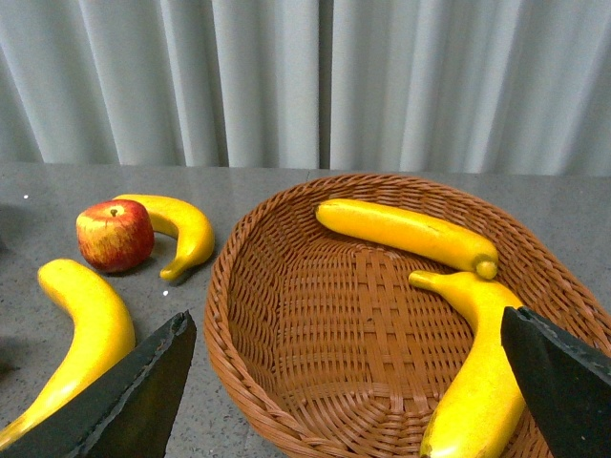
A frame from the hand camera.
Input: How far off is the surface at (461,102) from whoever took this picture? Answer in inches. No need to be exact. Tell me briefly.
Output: The surface at (461,102) lies at roughly 24in from the camera.
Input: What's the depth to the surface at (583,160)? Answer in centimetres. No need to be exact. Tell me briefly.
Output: The z-distance from the camera to the surface at (583,160) is 63cm.
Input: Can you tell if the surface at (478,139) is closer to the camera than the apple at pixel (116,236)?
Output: No.
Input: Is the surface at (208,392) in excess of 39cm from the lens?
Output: No.
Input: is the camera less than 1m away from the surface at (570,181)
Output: Yes.
